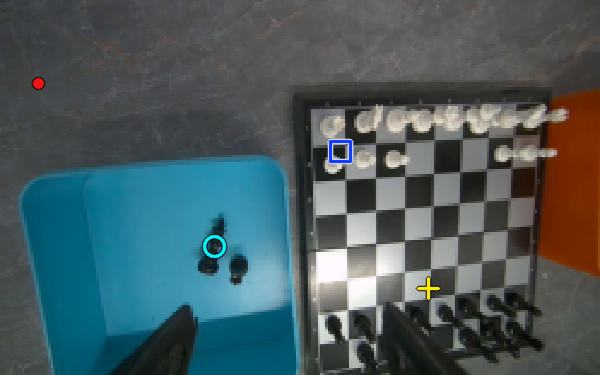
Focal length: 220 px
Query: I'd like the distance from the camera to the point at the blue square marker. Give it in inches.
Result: 8.6
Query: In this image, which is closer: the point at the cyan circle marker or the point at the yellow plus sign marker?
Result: point at the cyan circle marker
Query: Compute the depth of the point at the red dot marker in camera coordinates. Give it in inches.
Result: 7.2
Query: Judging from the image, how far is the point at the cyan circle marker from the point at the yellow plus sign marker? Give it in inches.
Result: 9.1
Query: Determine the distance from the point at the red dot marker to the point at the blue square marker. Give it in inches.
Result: 10.7
